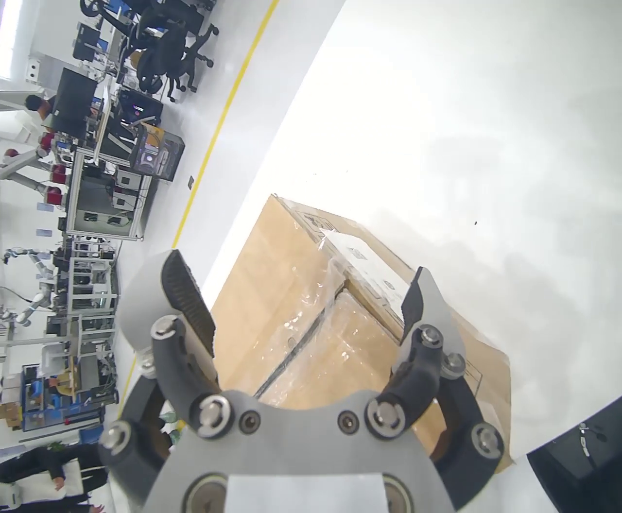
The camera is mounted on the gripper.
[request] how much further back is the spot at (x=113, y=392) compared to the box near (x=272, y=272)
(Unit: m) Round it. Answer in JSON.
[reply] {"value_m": 3.92}
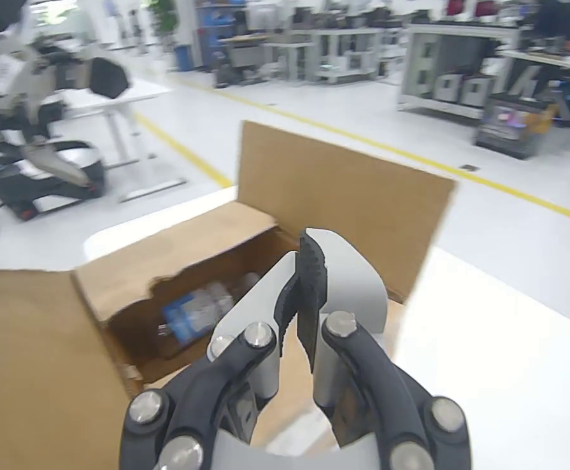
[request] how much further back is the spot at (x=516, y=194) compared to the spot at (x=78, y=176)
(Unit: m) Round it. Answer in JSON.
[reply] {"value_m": 1.64}
